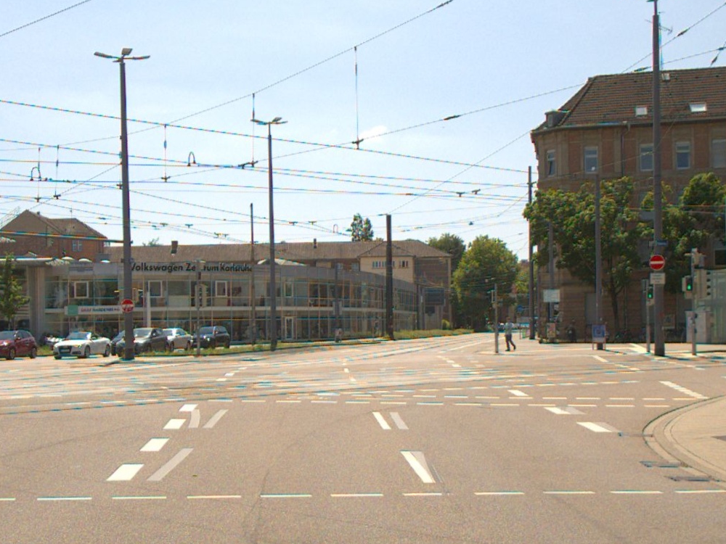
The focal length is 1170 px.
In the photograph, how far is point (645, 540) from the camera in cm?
892

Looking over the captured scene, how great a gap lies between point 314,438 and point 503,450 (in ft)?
9.09

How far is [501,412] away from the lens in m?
21.1

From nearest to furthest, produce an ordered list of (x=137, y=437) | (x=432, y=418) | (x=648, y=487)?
(x=648, y=487) < (x=137, y=437) < (x=432, y=418)

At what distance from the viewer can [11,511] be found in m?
9.95

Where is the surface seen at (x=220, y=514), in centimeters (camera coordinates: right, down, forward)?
(-121, 198, 988)

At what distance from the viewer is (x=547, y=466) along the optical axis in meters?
13.8

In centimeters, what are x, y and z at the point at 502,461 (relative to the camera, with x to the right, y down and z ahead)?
(166, 216, 1406)

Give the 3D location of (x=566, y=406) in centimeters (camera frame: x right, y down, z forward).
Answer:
(384, 244, 2251)

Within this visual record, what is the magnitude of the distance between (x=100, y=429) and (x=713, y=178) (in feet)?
228

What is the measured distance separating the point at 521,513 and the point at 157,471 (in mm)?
4502

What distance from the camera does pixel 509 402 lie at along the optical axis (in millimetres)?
23629

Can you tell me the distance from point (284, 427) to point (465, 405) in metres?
5.56

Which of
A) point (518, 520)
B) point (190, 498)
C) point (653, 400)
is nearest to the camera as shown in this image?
point (518, 520)

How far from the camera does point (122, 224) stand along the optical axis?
54358 mm

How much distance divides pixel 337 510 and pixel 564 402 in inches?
541

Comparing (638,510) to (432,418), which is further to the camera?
(432,418)

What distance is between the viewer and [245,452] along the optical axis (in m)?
14.9

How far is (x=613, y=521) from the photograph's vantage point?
960 centimetres

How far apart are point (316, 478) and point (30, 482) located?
2995 mm

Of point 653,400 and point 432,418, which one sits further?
point 653,400

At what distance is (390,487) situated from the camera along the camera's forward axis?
11803 millimetres

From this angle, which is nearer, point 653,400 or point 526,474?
point 526,474
